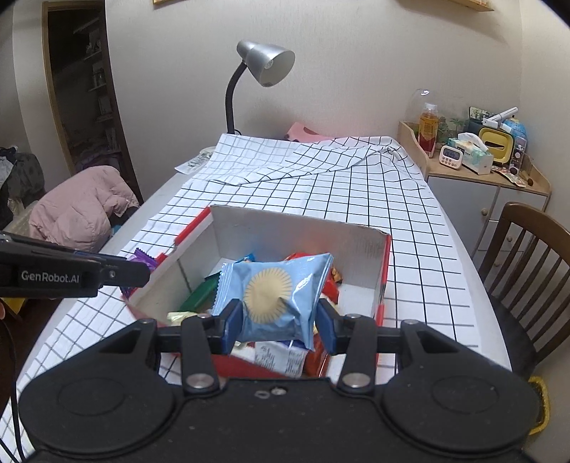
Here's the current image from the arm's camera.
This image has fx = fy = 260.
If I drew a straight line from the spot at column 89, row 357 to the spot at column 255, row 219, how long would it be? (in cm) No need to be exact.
Estimated: 35 cm.
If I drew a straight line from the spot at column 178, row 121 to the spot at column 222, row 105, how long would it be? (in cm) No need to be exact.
Estimated: 22 cm.
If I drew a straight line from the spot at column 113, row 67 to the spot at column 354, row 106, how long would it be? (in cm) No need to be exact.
Estimated: 110 cm.
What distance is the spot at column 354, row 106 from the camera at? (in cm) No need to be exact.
Its depth is about 89 cm.
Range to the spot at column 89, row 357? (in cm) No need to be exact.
5 cm, roughly.
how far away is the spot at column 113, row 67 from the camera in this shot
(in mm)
857 mm, roughly.
